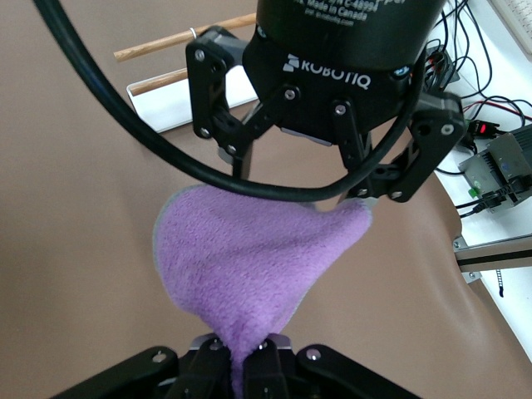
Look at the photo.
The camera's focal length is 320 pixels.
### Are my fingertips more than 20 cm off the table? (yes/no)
yes

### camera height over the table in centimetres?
52.9 cm

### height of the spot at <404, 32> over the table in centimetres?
44.9 cm

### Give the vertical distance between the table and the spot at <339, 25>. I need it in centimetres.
44.5 cm

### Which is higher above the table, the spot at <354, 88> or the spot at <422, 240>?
the spot at <354, 88>

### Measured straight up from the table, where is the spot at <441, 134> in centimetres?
41.6 cm

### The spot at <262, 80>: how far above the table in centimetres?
40.7 cm

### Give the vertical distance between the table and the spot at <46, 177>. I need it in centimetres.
0.0 cm

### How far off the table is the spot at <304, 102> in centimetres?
40.7 cm

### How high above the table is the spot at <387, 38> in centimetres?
44.6 cm

